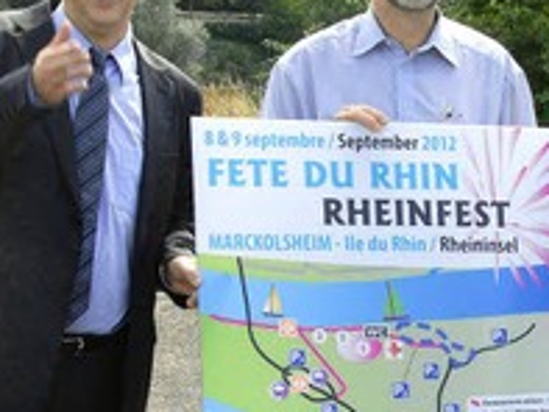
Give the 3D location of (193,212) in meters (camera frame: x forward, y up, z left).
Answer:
(4.14, -0.02, 0.20)

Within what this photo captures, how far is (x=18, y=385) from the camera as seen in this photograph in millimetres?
3871

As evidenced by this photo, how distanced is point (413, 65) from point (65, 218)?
38.5 inches

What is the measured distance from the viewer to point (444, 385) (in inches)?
151

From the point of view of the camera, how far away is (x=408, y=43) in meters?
4.17

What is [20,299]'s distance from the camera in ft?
12.7

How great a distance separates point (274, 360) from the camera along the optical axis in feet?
12.3

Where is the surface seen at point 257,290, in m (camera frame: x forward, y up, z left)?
(3.76, -0.20, 0.04)

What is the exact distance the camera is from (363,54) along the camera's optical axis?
4.18 m

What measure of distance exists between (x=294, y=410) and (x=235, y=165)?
0.59 meters

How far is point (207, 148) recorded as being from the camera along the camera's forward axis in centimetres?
376

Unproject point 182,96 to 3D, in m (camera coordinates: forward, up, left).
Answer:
(4.19, 0.28, 0.23)

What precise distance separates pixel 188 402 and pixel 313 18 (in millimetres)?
21052

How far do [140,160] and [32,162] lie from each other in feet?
0.93

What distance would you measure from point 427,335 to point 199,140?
711 millimetres

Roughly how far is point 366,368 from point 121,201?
0.74m

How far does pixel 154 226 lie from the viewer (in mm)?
4044

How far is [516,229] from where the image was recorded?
3.87 metres
